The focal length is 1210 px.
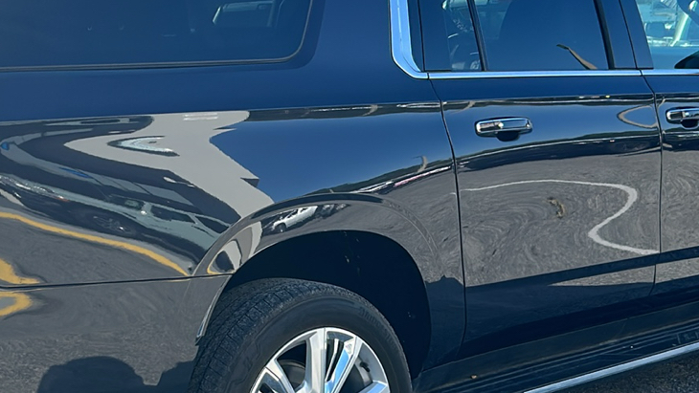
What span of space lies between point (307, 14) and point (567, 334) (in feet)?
4.84

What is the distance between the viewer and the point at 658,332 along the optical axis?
173 inches

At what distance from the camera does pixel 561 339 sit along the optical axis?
4045 millimetres

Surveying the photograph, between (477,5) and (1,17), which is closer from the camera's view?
(1,17)

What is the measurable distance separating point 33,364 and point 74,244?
0.95 feet

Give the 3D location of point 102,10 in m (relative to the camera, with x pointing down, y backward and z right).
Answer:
(-0.45, -2.87, -0.59)

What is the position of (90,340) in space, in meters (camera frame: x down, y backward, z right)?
(0.33, -2.73, -0.60)

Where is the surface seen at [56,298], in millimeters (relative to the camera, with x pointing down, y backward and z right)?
(231, -2680, -660)

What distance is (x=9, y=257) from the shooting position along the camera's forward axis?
2.60 m

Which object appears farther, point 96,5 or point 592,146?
point 592,146

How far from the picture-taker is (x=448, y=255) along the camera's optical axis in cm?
353

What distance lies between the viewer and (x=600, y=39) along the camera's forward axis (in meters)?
4.21

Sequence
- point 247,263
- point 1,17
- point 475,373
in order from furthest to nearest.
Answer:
point 475,373 → point 247,263 → point 1,17

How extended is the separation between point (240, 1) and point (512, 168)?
40.2 inches

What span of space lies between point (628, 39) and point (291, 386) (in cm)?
191

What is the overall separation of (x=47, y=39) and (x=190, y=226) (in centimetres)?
55

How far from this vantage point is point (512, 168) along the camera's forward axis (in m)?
3.70

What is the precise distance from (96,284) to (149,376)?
0.27m

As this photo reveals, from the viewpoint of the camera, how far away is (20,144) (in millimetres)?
2622

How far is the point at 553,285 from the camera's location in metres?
3.92

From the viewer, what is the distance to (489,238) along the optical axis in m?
3.65

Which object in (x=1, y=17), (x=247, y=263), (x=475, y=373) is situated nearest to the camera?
(x=1, y=17)

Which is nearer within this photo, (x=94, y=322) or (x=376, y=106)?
(x=94, y=322)
